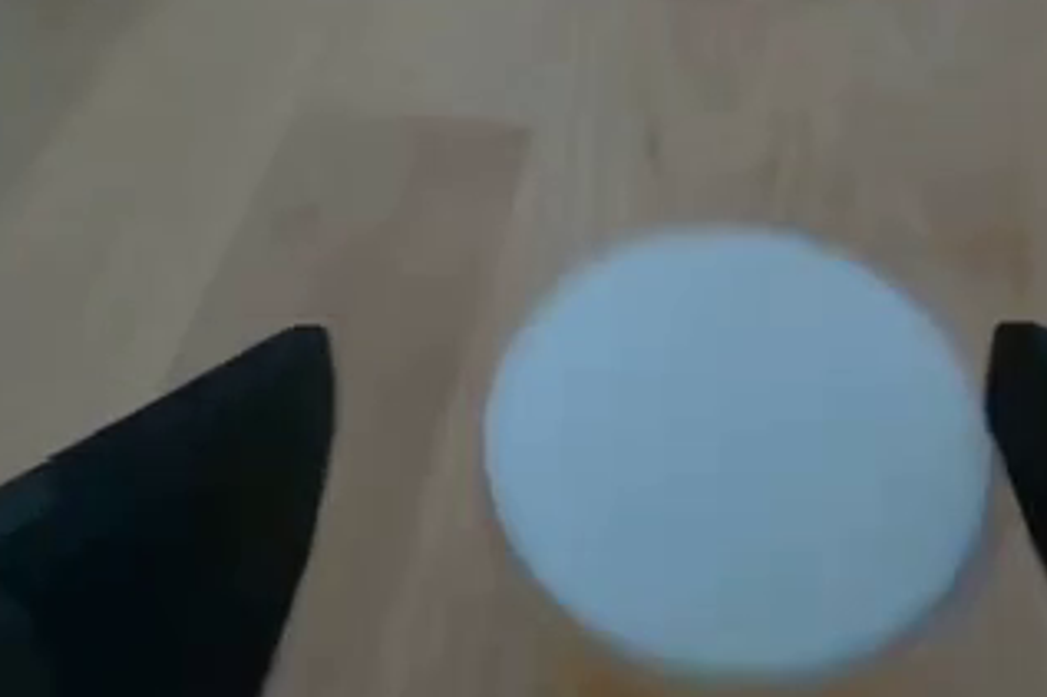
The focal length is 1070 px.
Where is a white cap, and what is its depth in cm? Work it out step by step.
Pixel: (738, 450)
Edge pixels: (487, 454), (989, 454)
Span in the image = 989 − 487 = 502 px
Actual span ≈ 4.4 cm
Depth = focal length × actual span / span in the image = 1070 × 4.4 / 502 = 9.4 cm
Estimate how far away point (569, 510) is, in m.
0.09
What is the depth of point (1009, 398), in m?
0.10
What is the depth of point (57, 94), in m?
0.22
